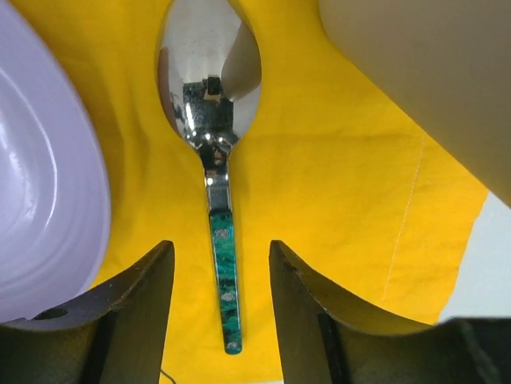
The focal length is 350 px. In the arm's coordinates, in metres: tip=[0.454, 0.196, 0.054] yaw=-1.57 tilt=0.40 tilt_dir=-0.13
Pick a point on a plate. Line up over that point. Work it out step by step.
Plate: pixel (30, 202)
Where the gripper would land: (219, 215)
Gap right in the picture ≈ -0.091 m
Gap up in the picture ≈ 0.008 m
Picture right, in the arm's axes = (cos(yaw), sin(yaw)) = (cos(-1.57), sin(-1.57)) = (0.001, -1.000)
Picture up, in the arm's axes = (-sin(yaw), cos(yaw)) = (1.000, 0.001)
Move = gap right * picture right + gap up * picture up = -0.091 * (0.001, -1.000) + 0.008 * (1.000, 0.001) = (0.008, 0.091) m
Target = tip + move = (0.454, 0.196) + (0.008, 0.091) = (0.462, 0.287) m
Length of the move = sqrt(0.008^2 + 0.091^2) = 0.091 m
Lined up before moving (within 0.02 m)? 0.091 >= 0.02, so no
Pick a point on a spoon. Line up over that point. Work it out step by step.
Spoon: pixel (209, 68)
Where the gripper would land: (219, 215)
Gap right in the picture ≈ -0.004 m
Gap up in the picture ≈ 0.069 m
Picture right, in the arm's axes = (cos(yaw), sin(yaw)) = (cos(-1.57), sin(-1.57)) = (0.001, -1.000)
Picture up, in the arm's axes = (-sin(yaw), cos(yaw)) = (1.000, 0.001)
Move = gap right * picture right + gap up * picture up = -0.004 * (0.001, -1.000) + 0.069 * (1.000, 0.001) = (0.069, 0.004) m
Target = tip + move = (0.454, 0.196) + (0.069, 0.004) = (0.523, 0.200) m
Length of the move = sqrt(0.069^2 + 0.004^2) = 0.069 m
Lined up before moving (within 0.02 m)? 0.069 >= 0.02, so no
